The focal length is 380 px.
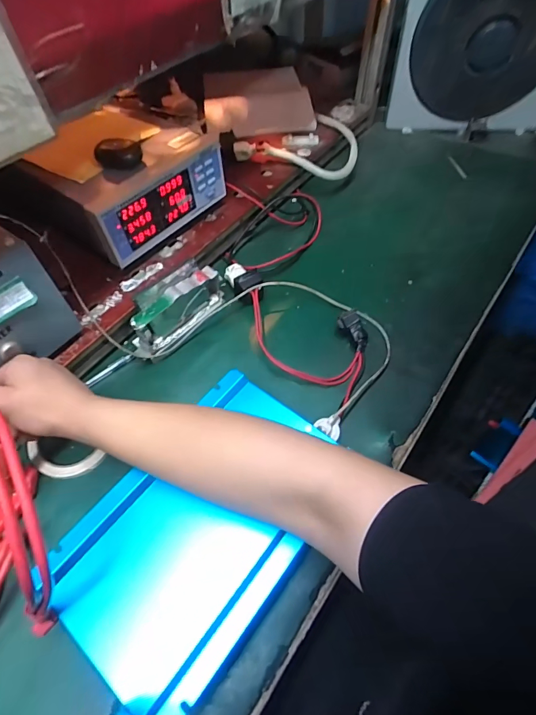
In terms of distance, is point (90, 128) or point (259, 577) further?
point (90, 128)

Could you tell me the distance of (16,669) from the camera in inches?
13.47

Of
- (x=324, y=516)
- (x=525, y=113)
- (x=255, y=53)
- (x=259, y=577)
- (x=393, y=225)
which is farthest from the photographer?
(x=255, y=53)

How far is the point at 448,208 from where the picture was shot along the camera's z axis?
679 millimetres

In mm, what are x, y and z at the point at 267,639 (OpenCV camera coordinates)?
(-1, 258, 346)

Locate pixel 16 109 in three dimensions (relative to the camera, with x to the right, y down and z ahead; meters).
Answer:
(-0.188, -0.186, 0.284)

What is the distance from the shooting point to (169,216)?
1.783 ft

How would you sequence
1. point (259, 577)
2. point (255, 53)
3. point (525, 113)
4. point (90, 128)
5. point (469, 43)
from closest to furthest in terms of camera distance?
point (259, 577) < point (90, 128) < point (469, 43) < point (525, 113) < point (255, 53)

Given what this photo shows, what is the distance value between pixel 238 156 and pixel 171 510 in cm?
61.4

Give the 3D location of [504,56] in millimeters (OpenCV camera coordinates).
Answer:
(460, -586, 738)

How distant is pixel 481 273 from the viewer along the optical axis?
57.6 centimetres

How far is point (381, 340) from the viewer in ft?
1.722

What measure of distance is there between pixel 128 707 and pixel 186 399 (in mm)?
296

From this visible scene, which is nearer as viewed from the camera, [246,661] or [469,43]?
[246,661]

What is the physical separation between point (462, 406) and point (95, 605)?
3.800ft

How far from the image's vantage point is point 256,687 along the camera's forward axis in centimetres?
33.1

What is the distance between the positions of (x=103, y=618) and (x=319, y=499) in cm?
22.7

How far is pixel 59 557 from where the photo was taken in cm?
33.1

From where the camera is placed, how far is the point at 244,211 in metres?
0.629

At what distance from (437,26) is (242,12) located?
0.606 metres

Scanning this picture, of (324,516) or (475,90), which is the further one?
(475,90)

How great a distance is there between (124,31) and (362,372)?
1.397 ft

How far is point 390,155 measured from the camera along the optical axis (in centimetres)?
79.4
